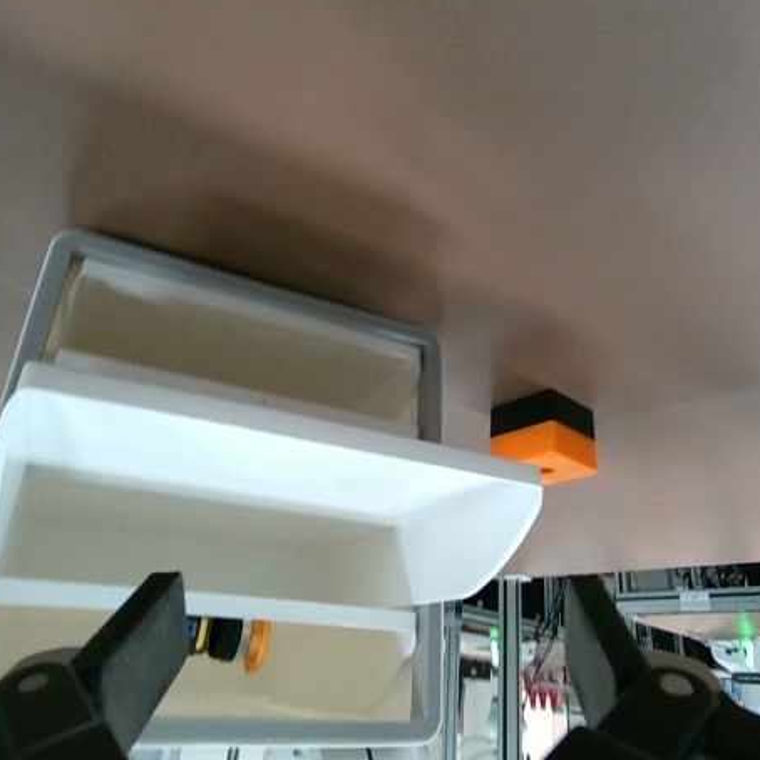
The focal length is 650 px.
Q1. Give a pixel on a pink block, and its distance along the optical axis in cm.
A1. Not in this picture

